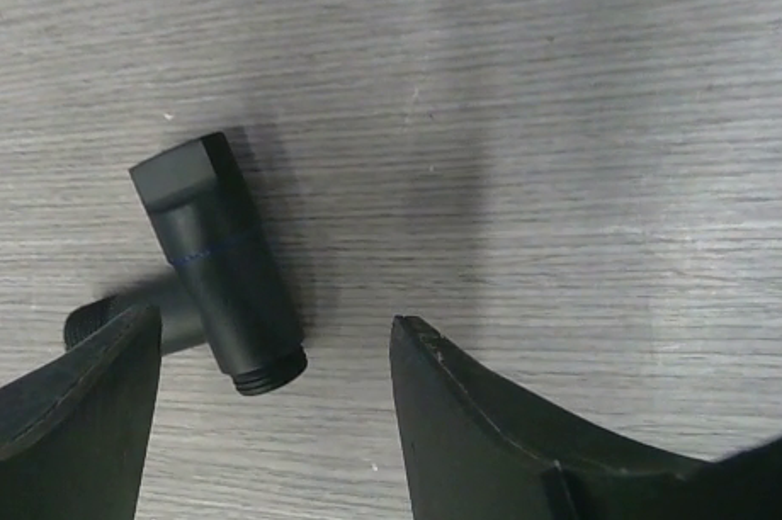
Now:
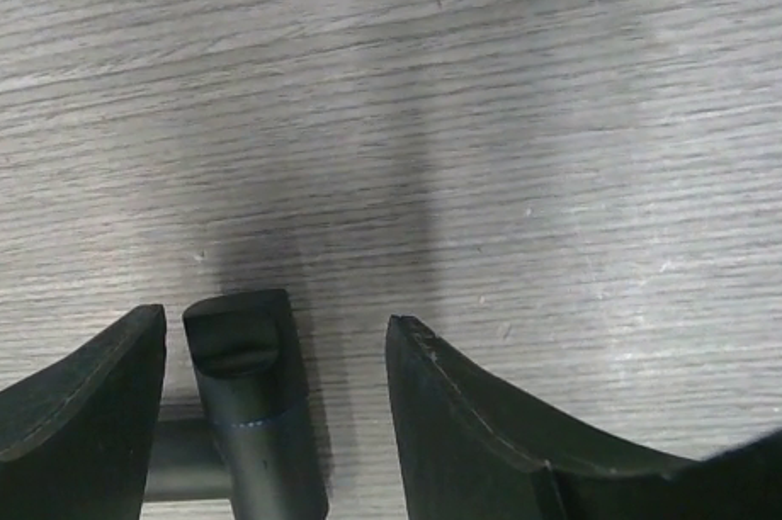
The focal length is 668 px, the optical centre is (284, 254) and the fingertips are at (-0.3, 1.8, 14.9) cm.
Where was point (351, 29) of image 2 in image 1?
out of view
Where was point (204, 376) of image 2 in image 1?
[157, 218]
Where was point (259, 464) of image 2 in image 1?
[219, 298]
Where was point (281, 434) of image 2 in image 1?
[231, 262]
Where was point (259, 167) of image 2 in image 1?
[228, 27]
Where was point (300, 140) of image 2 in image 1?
[266, 1]
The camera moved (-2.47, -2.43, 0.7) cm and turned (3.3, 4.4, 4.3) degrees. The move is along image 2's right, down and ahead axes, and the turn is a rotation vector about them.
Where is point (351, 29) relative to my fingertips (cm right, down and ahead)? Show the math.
Match in image 1: out of view, so can't triangulate
Estimated depth ~ 15.0 cm
Right of the camera = (x - centre x) * depth / focal length = (351 - 284) * 15.0 / 668 = 1.5 cm
Down from the camera = (y - centre y) * depth / focal length = (29 - 254) * 15.0 / 668 = -5.1 cm
Offset = (right, down, depth) - fingertips = (1.5, -5.1, 15.0) - (-0.3, 1.8, 14.9) = (1.8, -6.9, 0.1) cm
Between the fingers? no
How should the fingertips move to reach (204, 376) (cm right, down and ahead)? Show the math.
Match in image 1: (157, 218)
Lens distortion: small
With the camera's turn undone = (157, 218) rotated by (-3.3, -4.4, -4.3) degrees = (102, 268)
Shift in y = 268 - 376 = -108 px
Pixels from centre = 268 - 254 = 14 px
Depth = (focal length * move down - pixels from centre * move ahead) / shift = (668 * (-2.43) - 14 * 0.7) / (-108) = (-1623.24 - 9.8) / (-108) = -1633.04 / (-108) = 15.1 cm
Right of the camera = (x - centre x) * depth / focal length = (204 - 284) * 15.1 / 668 = -1.8 cm
Down from the camera = (y - centre y) * depth / focal length = (376 - 254) * 15.1 / 668 = 2.8 cm
Offset = (right, down, depth) - fingertips = (-1.8, 2.8, 15.1) - (-0.3, 1.8, 14.9) = (-1.5, 1.0, 0.2) cm
Between the fingers? yes
